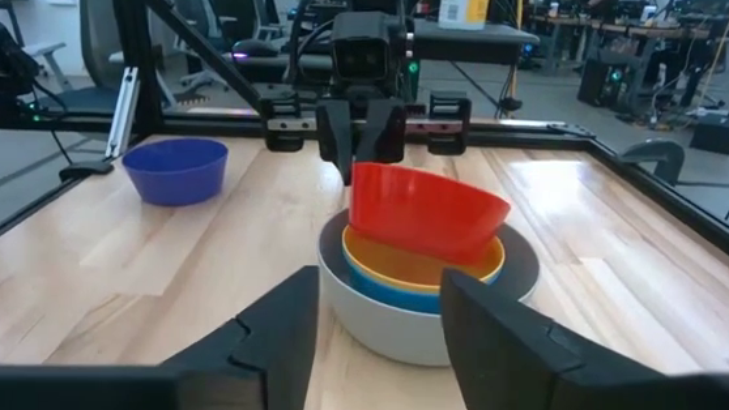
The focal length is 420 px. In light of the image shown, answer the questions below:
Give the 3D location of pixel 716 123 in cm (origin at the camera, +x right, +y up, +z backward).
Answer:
(267.5, 62.0, -331.2)

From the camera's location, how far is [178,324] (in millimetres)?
301

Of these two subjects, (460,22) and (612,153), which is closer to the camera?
(612,153)

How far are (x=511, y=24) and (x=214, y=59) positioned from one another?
34.24 inches

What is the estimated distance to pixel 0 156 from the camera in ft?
7.791

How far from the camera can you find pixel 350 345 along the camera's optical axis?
29.4 cm

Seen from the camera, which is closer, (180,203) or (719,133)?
(180,203)

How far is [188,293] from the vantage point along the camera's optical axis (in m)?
0.333

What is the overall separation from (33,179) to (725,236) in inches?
106.95

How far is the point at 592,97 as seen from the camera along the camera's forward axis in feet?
13.485

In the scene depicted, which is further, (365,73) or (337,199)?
(337,199)

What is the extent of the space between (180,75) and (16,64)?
3.274 metres

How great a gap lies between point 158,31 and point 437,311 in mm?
624

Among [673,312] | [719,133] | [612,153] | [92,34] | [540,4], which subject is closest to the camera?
[673,312]

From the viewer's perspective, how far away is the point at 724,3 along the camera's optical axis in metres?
3.292

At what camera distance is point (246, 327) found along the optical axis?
0.070 m

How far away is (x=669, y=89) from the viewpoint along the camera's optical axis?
3712 mm

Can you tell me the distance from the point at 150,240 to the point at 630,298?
43.0 centimetres

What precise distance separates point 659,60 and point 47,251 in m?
4.535

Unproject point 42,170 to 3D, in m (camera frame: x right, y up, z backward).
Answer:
(-1.779, 0.191, -2.251)

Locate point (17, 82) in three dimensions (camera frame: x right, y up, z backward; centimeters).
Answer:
(-55.4, 19.5, -65.1)

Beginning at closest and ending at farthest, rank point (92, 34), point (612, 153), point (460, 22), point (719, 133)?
point (612, 153)
point (460, 22)
point (92, 34)
point (719, 133)

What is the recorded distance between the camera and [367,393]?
0.847 ft
